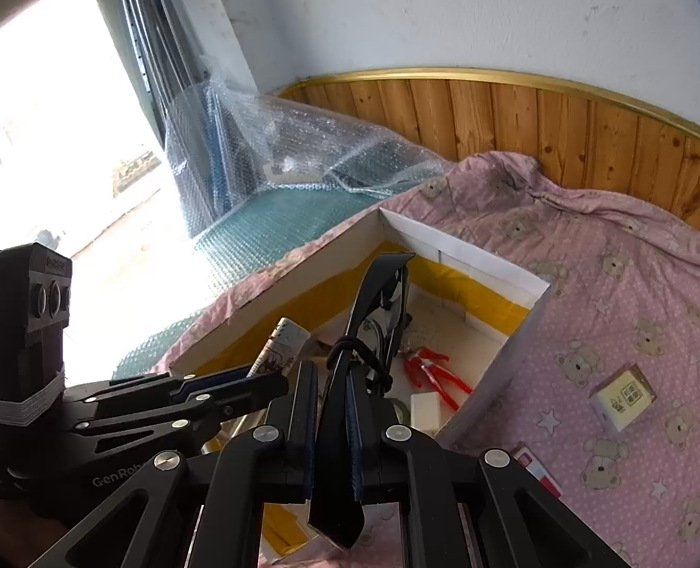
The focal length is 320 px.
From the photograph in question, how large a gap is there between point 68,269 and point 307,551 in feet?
0.75

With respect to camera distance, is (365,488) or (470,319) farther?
(470,319)

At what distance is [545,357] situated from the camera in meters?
0.32

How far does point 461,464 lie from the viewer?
0.07 meters

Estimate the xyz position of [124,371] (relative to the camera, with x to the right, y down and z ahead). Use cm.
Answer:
(-39.8, 15.8, 45.4)

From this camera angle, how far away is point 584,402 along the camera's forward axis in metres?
0.27

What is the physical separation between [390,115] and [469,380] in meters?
0.60

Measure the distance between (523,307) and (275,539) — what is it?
29.4 centimetres

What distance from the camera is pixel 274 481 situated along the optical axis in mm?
65

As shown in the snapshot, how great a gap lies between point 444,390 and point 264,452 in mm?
284

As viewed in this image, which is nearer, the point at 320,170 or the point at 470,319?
the point at 470,319

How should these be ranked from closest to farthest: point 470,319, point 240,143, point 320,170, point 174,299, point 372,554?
1. point 372,554
2. point 470,319
3. point 174,299
4. point 320,170
5. point 240,143

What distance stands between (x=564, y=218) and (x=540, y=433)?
0.38 meters

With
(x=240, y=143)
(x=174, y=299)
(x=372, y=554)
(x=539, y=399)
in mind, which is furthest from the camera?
(x=240, y=143)

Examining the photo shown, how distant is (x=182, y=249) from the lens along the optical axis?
73.2 centimetres

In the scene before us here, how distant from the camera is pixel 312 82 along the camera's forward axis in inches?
29.99

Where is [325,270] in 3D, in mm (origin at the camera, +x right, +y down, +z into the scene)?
(-28, -15, 367)

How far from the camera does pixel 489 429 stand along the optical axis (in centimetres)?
28.3

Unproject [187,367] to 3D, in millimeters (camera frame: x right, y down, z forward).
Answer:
(-169, 88, 298)

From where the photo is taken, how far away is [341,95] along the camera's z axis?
2.395 ft

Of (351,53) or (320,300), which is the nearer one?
(320,300)

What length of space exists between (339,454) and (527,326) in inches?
8.40

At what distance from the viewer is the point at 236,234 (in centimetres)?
70.7
